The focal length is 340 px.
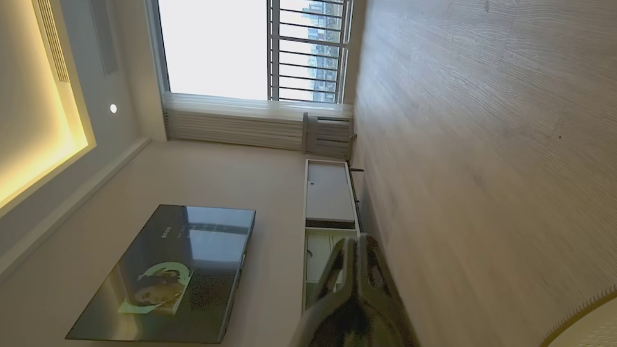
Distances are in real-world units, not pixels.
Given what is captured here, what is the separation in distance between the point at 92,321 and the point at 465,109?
2.044 metres

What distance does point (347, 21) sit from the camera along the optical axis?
3663 millimetres

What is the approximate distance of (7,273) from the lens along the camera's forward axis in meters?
2.297

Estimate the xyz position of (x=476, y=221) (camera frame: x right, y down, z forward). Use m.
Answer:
(0.503, 0.145, 0.971)

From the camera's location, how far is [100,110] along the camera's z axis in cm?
359.1

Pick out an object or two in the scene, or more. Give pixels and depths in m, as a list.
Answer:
- low cabinet (326,198): 2.405 m
- television (167,275): 2.152 m

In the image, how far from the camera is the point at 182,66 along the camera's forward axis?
4225 millimetres

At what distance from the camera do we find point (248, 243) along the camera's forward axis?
255.7 centimetres

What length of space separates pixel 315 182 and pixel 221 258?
33.14 inches

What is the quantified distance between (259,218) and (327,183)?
65.0 centimetres

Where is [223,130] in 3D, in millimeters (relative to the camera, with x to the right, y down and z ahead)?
(-950, -473, 4091)

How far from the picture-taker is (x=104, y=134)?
11.897 ft

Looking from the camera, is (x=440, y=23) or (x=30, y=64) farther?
(x=30, y=64)

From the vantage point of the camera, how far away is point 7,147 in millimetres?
2721

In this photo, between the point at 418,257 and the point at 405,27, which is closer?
the point at 418,257

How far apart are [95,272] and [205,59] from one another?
2656 mm

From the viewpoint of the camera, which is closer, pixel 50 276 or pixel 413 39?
pixel 413 39

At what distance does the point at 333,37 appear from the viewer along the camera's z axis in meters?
3.852
